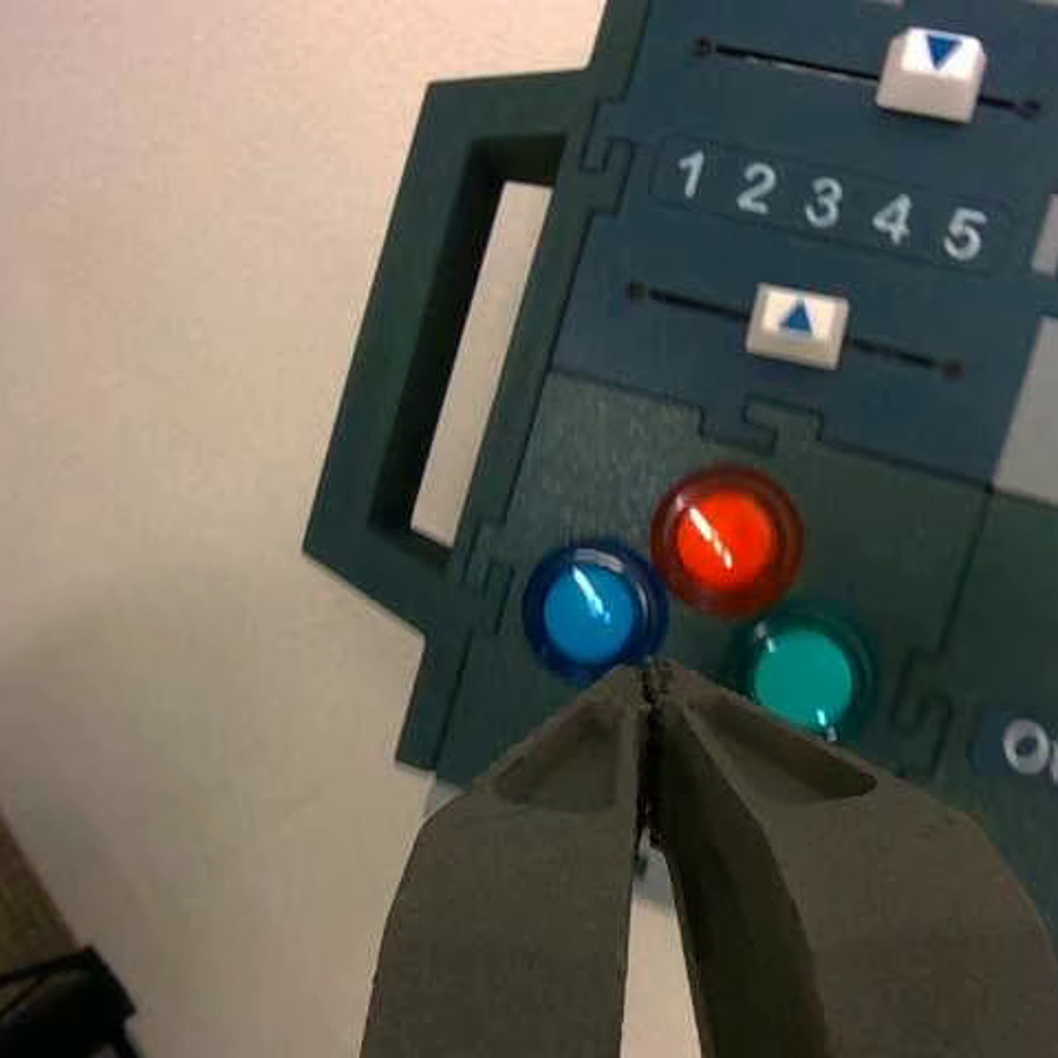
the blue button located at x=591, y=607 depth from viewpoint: 20.4 centimeters
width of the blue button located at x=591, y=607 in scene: 2.1 centimeters
